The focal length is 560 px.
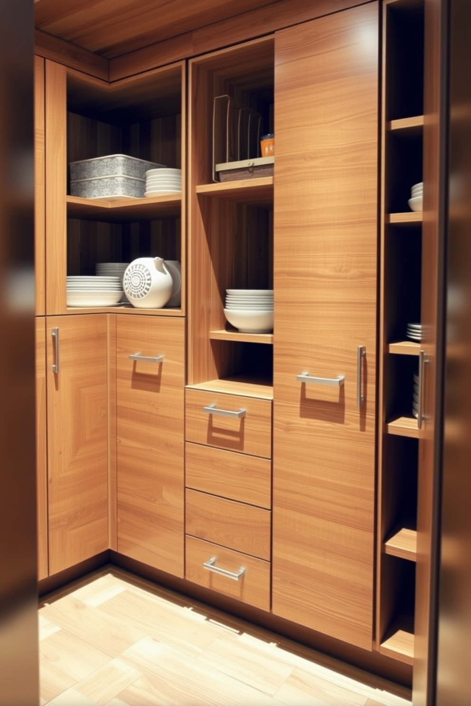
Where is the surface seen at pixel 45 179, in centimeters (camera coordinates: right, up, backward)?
(-68, 62, -197)

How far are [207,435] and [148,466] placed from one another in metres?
0.33

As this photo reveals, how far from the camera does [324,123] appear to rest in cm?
163

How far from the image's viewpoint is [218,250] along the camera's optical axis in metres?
2.10

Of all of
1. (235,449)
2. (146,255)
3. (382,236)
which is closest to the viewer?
(382,236)

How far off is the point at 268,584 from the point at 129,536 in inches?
25.8

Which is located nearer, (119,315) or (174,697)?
(174,697)

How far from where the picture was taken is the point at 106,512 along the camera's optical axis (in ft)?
7.39

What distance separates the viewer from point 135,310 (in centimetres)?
213

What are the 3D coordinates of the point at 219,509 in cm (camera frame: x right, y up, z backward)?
(-6, -54, -192)

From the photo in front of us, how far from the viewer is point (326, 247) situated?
1.65 meters

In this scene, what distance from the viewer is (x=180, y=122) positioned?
2.42 m

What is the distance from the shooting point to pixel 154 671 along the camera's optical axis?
1.71 m

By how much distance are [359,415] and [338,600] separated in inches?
22.5

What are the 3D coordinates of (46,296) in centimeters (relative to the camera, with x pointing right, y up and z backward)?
(-67, 20, -198)

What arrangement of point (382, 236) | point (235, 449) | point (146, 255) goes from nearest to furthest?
point (382, 236), point (235, 449), point (146, 255)

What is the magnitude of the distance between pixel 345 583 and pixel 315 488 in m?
0.29

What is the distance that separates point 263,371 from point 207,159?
2.80ft

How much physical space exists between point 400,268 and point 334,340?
1.05 ft

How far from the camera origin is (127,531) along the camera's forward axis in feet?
7.26

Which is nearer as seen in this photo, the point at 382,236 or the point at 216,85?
the point at 382,236

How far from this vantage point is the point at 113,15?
1.82m

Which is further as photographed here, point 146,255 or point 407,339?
point 146,255
